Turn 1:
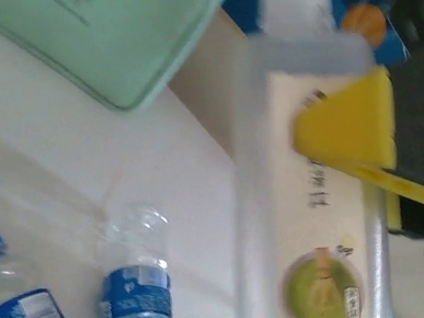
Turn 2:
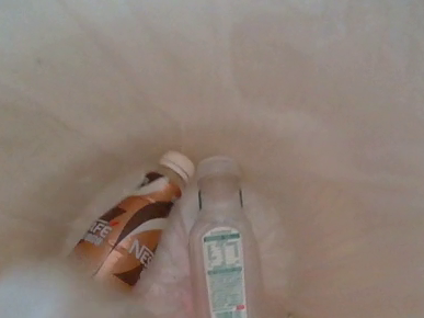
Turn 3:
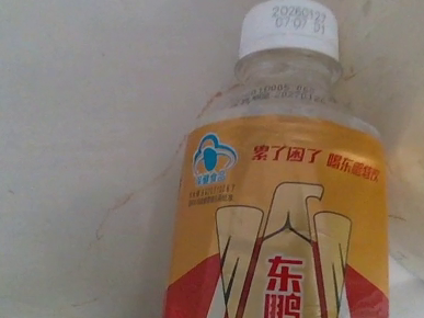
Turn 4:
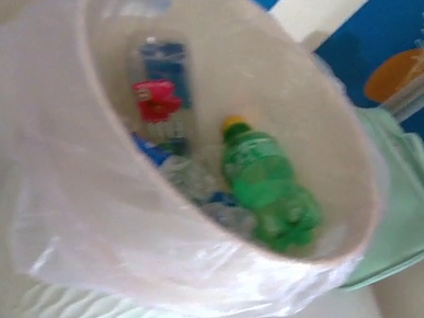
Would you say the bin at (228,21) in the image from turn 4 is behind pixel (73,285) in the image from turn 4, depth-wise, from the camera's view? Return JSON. {"result": true}
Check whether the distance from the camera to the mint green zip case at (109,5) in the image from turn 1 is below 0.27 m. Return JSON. {"result": false}
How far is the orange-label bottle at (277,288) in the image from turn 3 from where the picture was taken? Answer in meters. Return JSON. {"result_m": 0.092}
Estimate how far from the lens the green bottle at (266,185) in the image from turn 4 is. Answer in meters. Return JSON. {"result_m": 0.367}
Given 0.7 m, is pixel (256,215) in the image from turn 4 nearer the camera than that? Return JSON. {"result": true}
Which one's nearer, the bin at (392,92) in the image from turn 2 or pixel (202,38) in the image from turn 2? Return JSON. {"result": "bin at (392,92) in the image from turn 2"}
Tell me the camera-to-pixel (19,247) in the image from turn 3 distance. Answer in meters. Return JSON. {"result_m": 0.132}
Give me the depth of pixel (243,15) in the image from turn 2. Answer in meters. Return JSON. {"result_m": 0.241}
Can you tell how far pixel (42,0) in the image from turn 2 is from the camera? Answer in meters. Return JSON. {"result_m": 0.220}
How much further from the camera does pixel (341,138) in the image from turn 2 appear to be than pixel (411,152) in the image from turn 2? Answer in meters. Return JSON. {"result_m": 0.051}
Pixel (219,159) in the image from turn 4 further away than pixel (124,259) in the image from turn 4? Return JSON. {"result": true}
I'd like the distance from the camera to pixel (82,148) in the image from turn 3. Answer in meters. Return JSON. {"result_m": 0.141}
